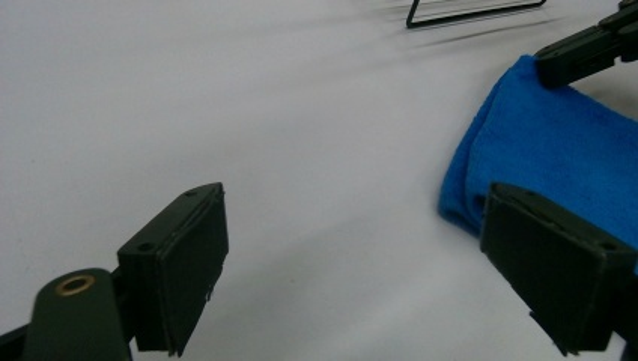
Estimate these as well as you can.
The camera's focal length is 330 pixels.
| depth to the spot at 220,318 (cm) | 12.0 |
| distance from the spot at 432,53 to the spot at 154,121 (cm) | 20.8 |
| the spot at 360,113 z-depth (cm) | 20.0 |
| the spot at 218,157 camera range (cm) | 16.3 |
